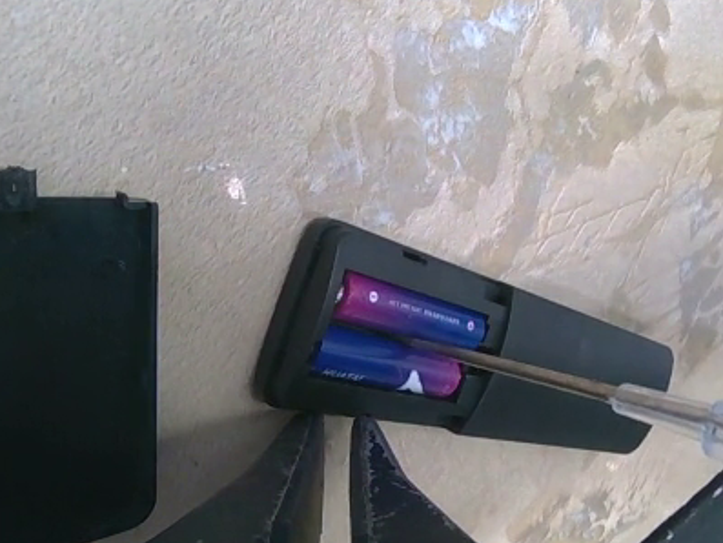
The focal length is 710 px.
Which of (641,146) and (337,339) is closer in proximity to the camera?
(337,339)

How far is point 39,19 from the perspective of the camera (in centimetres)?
9.9

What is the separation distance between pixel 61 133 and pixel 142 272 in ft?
0.076

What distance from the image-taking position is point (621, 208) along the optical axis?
0.206 meters

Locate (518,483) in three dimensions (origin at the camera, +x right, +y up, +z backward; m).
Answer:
(0.048, -0.065, -0.212)

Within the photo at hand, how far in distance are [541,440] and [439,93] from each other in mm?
95

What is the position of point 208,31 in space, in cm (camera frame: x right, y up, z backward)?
(-2.4, 3.8, -11.5)

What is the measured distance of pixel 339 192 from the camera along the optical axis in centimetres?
13.9

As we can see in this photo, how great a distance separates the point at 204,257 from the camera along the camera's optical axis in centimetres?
12.4

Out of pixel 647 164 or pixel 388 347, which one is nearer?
pixel 388 347

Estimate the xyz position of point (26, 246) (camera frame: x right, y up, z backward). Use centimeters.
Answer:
(-4.7, 0.3, -10.0)

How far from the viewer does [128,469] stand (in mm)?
119

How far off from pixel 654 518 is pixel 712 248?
0.389ft

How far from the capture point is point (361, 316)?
0.137m

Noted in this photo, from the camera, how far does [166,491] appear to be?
13.1 cm

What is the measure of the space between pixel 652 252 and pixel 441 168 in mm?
105

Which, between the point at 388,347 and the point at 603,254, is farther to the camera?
the point at 603,254

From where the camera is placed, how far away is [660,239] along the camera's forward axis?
0.226m

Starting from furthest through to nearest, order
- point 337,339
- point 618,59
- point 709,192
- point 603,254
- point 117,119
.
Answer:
point 709,192, point 603,254, point 618,59, point 337,339, point 117,119

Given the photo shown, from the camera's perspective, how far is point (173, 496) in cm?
13.3

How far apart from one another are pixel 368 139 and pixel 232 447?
0.066 m

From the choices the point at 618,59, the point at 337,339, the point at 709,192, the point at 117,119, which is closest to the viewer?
the point at 117,119

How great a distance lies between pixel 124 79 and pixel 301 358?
0.184ft
